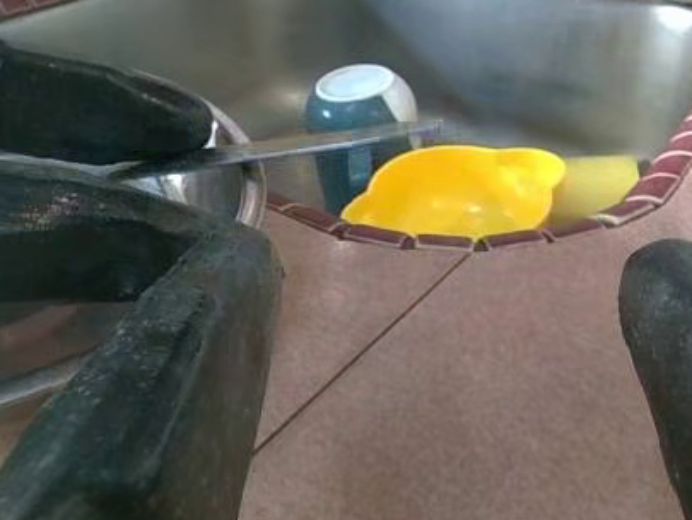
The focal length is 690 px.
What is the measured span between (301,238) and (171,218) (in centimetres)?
7.1

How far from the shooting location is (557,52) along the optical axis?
0.471 meters

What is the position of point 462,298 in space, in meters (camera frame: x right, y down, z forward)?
(0.031, 0.010, 0.182)

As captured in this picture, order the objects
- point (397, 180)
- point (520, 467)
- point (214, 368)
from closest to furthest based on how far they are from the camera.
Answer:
point (214, 368), point (520, 467), point (397, 180)

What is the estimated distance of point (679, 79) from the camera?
414mm

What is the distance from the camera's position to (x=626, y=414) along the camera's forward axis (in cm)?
14.7

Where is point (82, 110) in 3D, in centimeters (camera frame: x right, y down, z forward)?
(-7.0, -4.0, 18.7)

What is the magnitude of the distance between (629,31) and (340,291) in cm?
34.4

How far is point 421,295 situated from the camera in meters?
0.185

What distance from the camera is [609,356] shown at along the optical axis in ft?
0.527

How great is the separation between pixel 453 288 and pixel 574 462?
0.061m

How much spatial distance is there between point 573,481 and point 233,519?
0.081 metres

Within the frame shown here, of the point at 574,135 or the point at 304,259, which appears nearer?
the point at 304,259

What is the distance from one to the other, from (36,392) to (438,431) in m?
0.081

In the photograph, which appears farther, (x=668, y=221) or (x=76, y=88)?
(x=668, y=221)

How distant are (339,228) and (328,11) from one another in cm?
42.1

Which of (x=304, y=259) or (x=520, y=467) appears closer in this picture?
(x=520, y=467)

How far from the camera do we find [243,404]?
8.5cm

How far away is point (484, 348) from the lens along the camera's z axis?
6.56 inches

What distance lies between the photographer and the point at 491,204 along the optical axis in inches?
16.89

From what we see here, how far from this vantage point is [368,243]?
205 millimetres

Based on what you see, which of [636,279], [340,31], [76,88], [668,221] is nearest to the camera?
[636,279]

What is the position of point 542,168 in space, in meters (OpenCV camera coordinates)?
(0.121, -0.056, 0.410)
